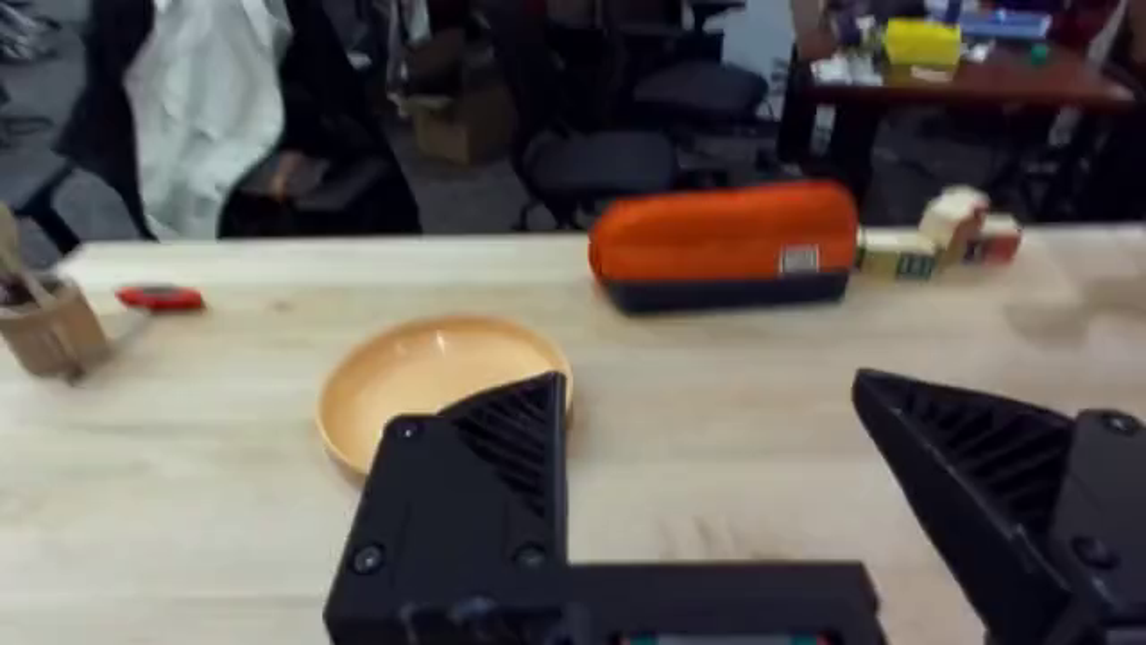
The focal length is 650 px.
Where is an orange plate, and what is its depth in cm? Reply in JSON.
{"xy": [439, 359], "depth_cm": 52.5}
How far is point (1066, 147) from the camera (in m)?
2.274
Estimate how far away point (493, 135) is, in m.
2.924
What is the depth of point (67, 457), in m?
0.446
